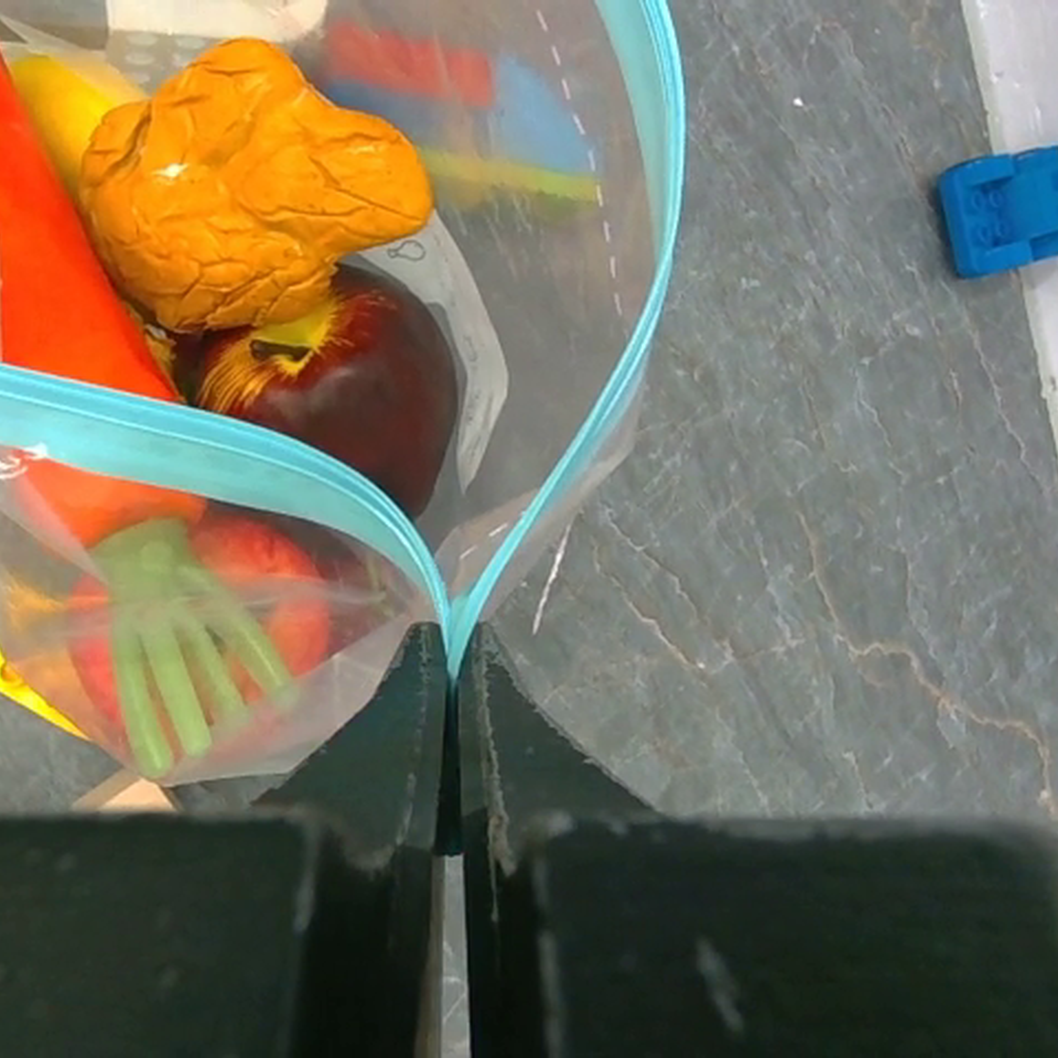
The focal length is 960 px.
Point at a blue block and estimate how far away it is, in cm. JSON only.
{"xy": [1017, 199], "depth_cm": 47.1}
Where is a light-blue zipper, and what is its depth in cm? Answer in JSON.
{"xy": [122, 435], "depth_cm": 12.8}
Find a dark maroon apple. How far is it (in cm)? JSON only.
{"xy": [336, 375], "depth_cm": 23.3}
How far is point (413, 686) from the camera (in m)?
0.114
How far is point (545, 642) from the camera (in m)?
0.408
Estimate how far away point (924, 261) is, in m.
0.486
